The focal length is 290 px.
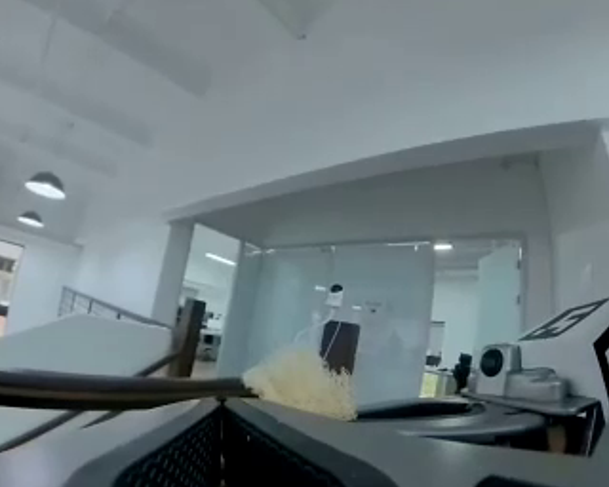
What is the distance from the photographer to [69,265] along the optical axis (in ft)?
17.161

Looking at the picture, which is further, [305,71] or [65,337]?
[305,71]

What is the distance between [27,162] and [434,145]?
6.251 meters

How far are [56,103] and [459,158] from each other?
458.2cm

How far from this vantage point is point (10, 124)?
9.572 ft

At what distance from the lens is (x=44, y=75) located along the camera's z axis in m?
2.390

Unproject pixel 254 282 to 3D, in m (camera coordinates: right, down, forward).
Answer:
(-0.796, 0.633, 4.567)

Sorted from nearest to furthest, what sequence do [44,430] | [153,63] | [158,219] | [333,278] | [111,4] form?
[44,430] → [111,4] → [153,63] → [158,219] → [333,278]

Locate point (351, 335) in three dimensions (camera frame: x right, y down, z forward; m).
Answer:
(0.259, 0.484, 1.527)

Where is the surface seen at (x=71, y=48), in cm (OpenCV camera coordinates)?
(-243.6, -231.6, 217.9)

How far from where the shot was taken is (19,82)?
2.348 meters

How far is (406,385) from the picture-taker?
301.7cm

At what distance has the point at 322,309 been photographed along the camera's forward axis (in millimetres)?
3899

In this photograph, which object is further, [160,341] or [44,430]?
[160,341]

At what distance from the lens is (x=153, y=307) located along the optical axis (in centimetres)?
301.9

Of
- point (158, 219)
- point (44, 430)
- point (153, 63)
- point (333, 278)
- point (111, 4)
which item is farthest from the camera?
point (333, 278)

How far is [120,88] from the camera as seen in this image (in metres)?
2.891

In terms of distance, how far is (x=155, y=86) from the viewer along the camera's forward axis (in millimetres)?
2929

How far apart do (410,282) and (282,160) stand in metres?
2.147

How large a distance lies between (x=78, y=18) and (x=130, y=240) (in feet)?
10.199

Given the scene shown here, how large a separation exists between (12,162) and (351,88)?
6.101 metres

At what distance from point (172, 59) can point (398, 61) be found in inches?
94.00

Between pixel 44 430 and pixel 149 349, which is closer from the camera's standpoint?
pixel 44 430
